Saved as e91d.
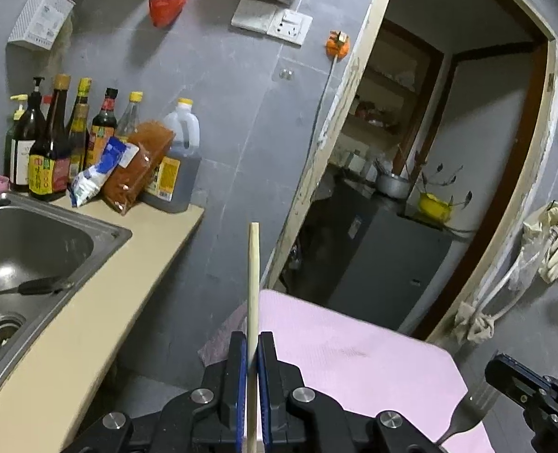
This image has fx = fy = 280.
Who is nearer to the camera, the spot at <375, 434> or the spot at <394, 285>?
spot at <375, 434>
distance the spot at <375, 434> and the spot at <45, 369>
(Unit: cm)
28.8
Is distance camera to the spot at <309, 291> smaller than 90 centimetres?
no
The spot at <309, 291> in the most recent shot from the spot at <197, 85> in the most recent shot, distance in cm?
118.7
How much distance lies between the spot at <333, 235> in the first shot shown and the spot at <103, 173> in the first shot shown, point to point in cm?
112.2
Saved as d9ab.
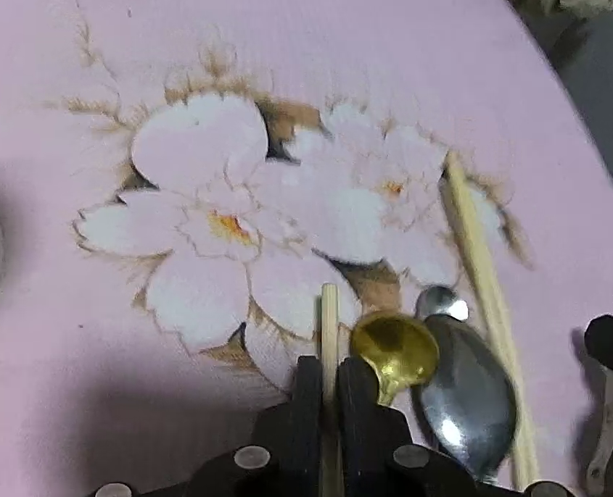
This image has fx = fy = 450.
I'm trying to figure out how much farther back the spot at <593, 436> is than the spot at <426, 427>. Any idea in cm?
2.2
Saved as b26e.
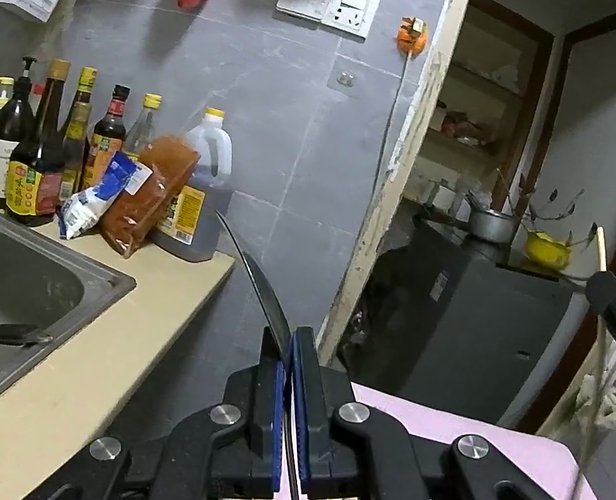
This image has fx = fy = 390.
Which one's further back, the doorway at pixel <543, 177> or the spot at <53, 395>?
doorway at pixel <543, 177>
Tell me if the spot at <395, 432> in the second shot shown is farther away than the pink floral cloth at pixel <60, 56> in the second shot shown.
no
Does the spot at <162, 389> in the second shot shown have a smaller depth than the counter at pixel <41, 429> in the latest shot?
yes
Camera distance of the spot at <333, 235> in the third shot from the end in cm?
141.3
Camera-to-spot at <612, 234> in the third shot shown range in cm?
102.0
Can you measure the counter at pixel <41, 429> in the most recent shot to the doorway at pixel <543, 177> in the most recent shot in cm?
197.6
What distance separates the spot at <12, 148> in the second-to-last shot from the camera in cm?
14.2
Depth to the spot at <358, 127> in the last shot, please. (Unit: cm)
65.0
